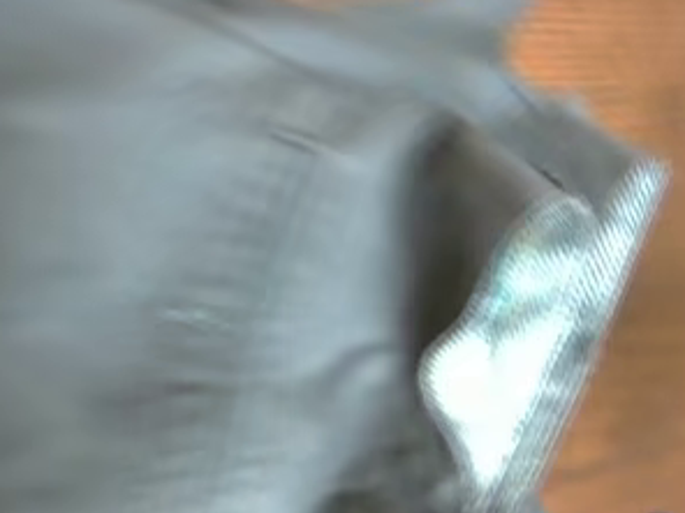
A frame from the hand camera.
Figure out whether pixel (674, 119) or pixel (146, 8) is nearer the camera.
pixel (146, 8)

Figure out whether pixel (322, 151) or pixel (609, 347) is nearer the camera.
pixel (322, 151)

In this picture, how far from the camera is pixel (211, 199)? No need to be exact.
approximately 0.30 meters

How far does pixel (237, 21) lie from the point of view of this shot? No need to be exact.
approximately 0.29 meters

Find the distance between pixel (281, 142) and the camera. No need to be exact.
approximately 0.30 meters

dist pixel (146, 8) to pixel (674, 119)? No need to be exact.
approximately 0.27 meters

